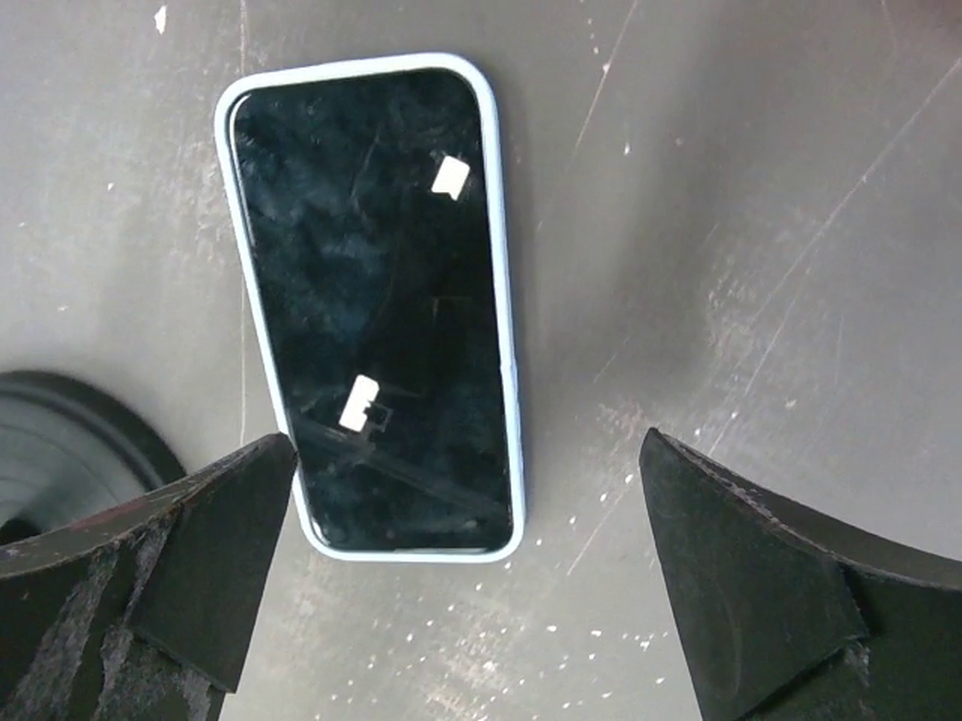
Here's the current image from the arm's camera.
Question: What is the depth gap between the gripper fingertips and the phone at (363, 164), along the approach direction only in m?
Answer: 0.059 m.

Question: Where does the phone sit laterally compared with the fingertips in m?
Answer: Left: 0.027 m.

